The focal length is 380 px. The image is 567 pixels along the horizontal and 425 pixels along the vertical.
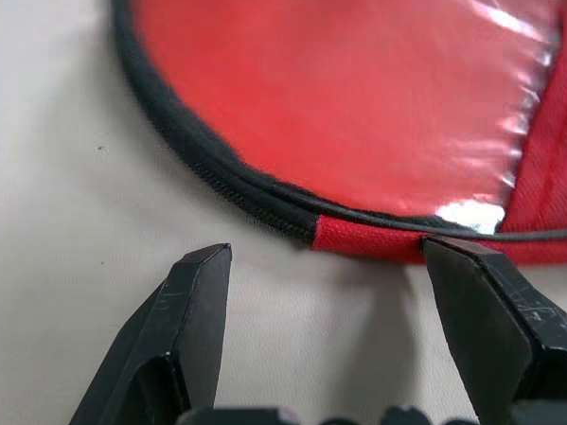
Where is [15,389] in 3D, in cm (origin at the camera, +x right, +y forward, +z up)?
(-6.6, 9.3, -4.4)

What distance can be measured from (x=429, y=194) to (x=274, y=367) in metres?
0.069

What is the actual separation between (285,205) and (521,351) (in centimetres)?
6.8

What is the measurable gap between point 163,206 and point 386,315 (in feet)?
0.245

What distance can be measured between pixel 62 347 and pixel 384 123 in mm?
116

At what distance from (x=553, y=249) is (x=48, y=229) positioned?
151 mm

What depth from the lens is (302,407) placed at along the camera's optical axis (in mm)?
95

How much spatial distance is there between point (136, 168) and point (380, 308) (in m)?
0.088

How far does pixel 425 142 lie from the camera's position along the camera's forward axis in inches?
4.83

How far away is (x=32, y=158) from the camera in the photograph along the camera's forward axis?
0.122 meters

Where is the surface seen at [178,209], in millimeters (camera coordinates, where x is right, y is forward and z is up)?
(-33, 117, 1)

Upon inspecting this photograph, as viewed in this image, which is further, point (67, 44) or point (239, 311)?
point (67, 44)

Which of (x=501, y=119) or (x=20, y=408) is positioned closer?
(x=20, y=408)

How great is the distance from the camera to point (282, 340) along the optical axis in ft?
0.334

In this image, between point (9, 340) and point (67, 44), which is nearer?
point (9, 340)

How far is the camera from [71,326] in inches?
3.97

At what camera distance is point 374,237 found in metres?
0.109

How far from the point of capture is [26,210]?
115 mm

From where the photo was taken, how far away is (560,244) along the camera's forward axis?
0.109m

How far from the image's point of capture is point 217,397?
0.096 meters

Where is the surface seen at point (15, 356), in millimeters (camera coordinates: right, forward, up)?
(-69, 96, -37)
